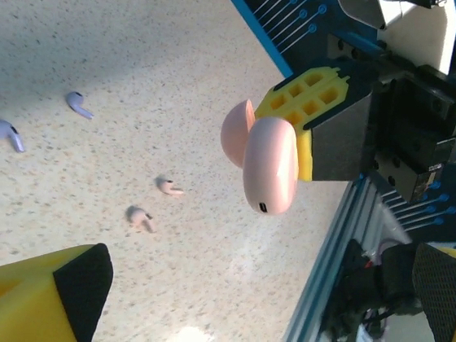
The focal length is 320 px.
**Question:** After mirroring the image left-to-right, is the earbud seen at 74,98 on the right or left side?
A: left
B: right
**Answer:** B

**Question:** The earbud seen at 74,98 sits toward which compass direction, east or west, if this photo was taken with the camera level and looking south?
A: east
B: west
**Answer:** A

